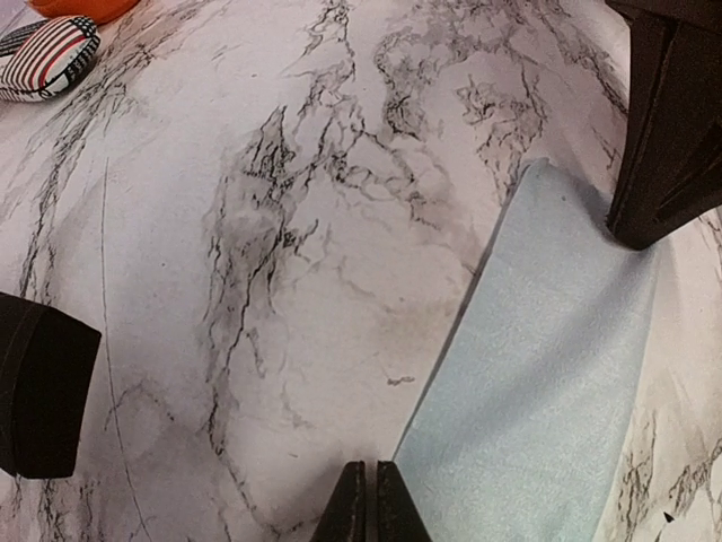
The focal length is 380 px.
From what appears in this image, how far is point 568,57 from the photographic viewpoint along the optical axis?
17.1cm

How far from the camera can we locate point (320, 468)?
3.85 inches

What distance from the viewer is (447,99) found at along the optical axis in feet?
0.498

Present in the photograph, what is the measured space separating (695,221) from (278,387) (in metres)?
0.188

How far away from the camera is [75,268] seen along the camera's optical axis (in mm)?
122

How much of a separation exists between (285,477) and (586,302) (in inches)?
4.30

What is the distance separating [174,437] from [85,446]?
38mm

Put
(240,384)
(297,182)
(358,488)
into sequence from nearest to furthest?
(358,488), (240,384), (297,182)

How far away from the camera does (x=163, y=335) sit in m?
0.112

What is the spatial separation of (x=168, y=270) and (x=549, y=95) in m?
0.183

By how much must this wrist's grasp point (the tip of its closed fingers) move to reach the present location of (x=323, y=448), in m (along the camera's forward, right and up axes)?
(0.007, -0.014, 0.005)

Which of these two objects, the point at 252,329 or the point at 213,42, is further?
the point at 213,42

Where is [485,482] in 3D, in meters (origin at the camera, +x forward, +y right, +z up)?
(0.094, 0.033, -0.058)

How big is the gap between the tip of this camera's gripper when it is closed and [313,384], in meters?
0.031

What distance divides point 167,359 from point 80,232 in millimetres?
75

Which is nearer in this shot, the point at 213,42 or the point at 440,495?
the point at 440,495

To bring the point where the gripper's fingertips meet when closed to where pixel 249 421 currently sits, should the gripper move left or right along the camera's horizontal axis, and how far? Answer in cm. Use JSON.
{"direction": "left", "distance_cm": 3.5}

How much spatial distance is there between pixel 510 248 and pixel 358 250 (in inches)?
2.02

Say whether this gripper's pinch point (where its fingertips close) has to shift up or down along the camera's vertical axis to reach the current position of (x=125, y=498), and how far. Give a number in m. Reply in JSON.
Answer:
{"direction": "down", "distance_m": 0.017}

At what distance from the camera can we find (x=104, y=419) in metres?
0.101

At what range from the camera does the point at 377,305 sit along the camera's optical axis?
0.382 ft

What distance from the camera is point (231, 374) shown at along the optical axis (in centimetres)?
10.8

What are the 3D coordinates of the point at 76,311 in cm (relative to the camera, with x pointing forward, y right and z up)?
(11.5, -11.1, -1.2)

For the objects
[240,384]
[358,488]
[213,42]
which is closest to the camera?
[358,488]

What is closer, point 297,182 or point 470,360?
point 470,360

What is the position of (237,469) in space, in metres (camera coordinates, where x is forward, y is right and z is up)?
(0.097, -0.038, -0.055)

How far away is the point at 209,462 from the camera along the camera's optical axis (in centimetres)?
9.8
